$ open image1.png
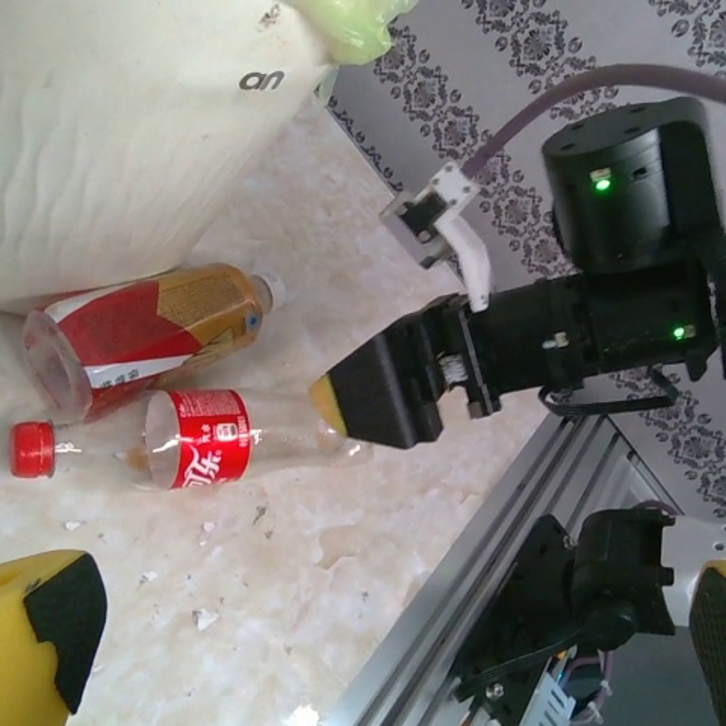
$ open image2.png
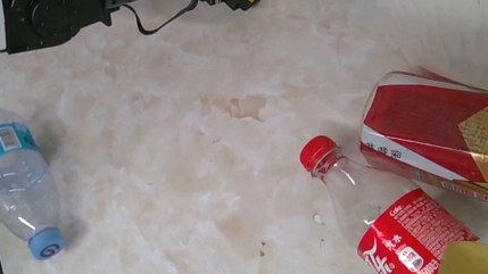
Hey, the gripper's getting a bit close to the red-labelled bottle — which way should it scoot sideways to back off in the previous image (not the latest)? right
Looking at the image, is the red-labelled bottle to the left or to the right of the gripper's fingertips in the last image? right
